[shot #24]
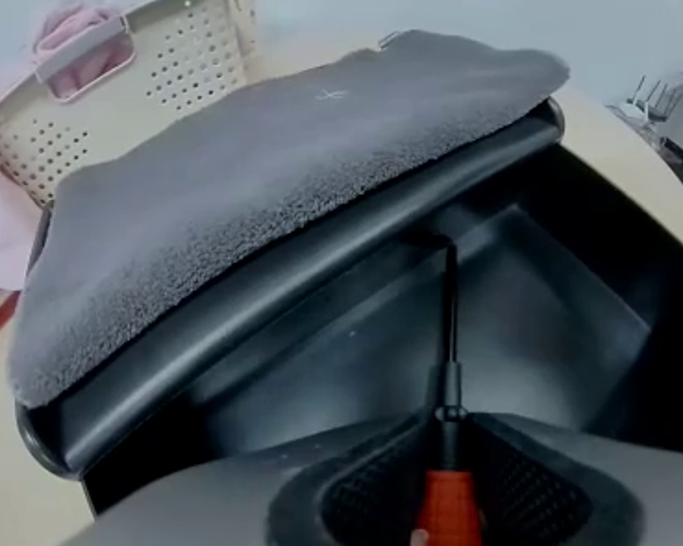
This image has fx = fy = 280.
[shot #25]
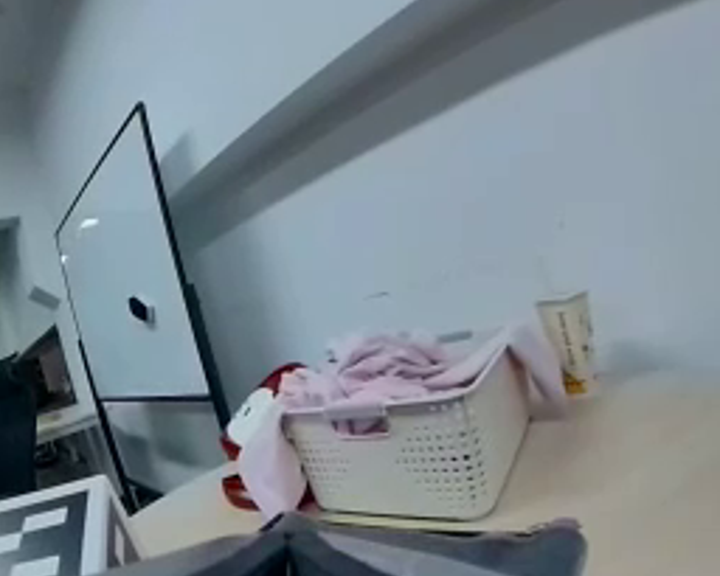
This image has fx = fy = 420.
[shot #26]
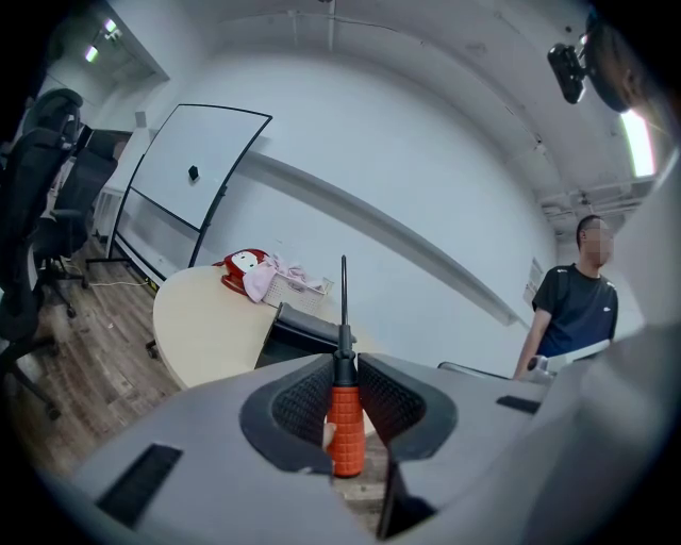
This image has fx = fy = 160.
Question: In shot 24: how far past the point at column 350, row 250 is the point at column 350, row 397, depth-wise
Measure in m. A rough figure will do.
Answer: Depth difference is 0.04 m.

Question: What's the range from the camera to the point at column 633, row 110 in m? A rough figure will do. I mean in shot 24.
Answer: About 0.69 m from the camera.

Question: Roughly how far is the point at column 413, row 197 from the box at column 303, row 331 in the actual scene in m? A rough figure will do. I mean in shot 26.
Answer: Best guess: 1.10 m.

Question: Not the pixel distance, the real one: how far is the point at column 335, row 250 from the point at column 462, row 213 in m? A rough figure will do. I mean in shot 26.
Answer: They're about 1.05 m apart.

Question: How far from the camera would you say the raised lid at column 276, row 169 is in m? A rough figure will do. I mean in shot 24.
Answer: Estimated at 0.08 m.

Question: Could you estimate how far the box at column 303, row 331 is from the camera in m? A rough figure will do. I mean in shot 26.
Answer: Approximately 0.41 m.

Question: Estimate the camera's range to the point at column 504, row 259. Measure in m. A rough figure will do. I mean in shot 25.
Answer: It's roughly 0.83 m from the lens.

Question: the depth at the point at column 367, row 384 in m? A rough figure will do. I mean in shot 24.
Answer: Depth: 0.12 m.

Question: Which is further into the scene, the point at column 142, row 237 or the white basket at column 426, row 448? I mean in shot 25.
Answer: The point at column 142, row 237 is further.

